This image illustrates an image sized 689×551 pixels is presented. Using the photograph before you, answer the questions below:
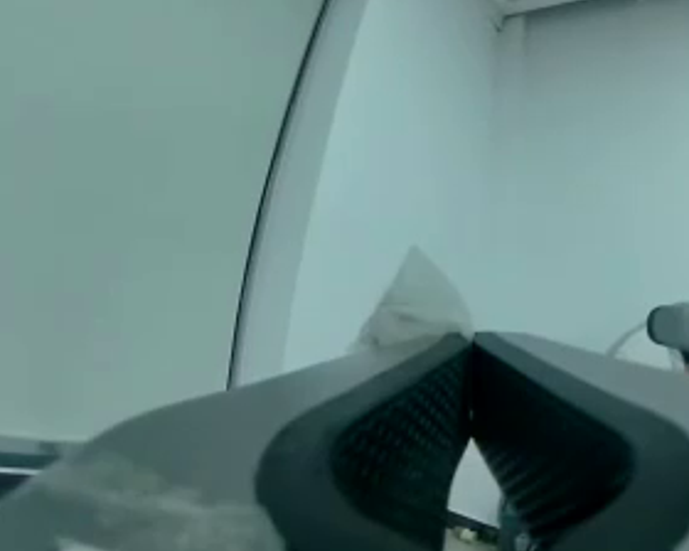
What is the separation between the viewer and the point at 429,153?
1.312 meters

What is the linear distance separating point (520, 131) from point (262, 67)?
1.256 metres

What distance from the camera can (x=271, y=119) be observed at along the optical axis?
1070 mm

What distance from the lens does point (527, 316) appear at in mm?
1536

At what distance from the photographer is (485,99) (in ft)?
5.142

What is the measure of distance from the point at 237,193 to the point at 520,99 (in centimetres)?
141.3

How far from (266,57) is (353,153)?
0.398m

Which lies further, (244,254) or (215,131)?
(244,254)

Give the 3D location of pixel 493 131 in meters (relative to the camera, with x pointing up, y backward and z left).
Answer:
(0.683, -1.622, -0.720)

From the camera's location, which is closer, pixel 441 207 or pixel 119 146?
pixel 119 146

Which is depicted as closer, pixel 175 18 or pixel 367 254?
pixel 175 18

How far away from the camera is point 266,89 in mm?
1034

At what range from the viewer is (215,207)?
40.00 inches

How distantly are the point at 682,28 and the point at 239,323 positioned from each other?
2177 millimetres

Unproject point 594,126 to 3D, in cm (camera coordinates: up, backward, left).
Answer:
(61.2, -131.7, -111.2)

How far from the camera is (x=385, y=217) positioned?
1197 mm

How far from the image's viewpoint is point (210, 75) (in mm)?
909

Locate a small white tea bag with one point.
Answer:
(419,301)
